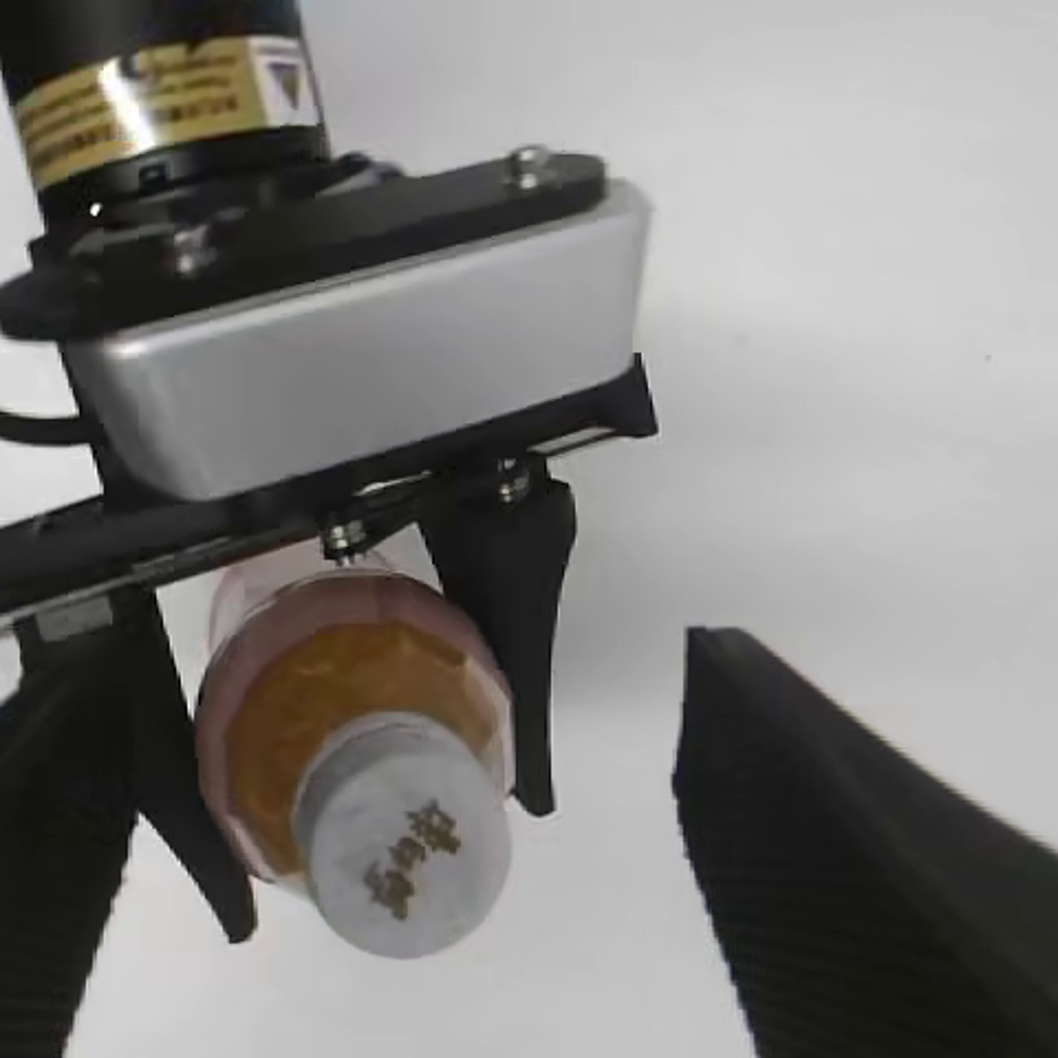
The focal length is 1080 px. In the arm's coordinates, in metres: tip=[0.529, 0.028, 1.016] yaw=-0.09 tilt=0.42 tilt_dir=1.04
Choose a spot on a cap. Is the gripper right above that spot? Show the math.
Cap: at (400, 814)
Where the gripper would land: (325, 605)
Gap right in the picture ≈ 0.003 m
Gap up in the picture ≈ -0.021 m
Picture right, in the arm's axes = (cos(yaw), sin(yaw)) = (cos(-0.09), sin(-0.09)) = (0.996, -0.090)
Picture up, in the arm's axes = (-sin(yaw), cos(yaw)) = (0.090, 0.996)
Move = gap right * picture right + gap up * picture up = 0.003 * (0.996, -0.090) + (-0.021) * (0.090, 0.996) = (0.001, -0.021) m
Goal = tip + move = (0.529, 0.028) + (0.001, -0.021) = (0.530, 0.007) m
Distance to move = sqrt(0.001^2 + (-0.021)^2) = 0.021 m
Lined up (within 0.02 m)? 0.021 >= 0.02, so no
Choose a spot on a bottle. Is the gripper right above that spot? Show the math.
Bottle: at (355, 737)
Where the gripper would land: (325, 605)
Gap right in the picture ≈ -0.001 m
Gap up in the picture ≈ -0.014 m
Picture right, in the arm's axes = (cos(yaw), sin(yaw)) = (cos(-0.09), sin(-0.09)) = (0.996, -0.090)
Picture up, in the arm's axes = (-sin(yaw), cos(yaw)) = (0.090, 0.996)
Move = gap right * picture right + gap up * picture up = -0.001 * (0.996, -0.090) + (-0.014) * (0.090, 0.996) = (-0.002, -0.014) m
Goal = tip + move = (0.529, 0.028) + (-0.002, -0.014) = (0.527, 0.014) m
Distance to move = sqrt((-0.002)^2 + (-0.014)^2) = 0.014 m
Lined up (within 0.02 m)? 0.014 < 0.02, so yes
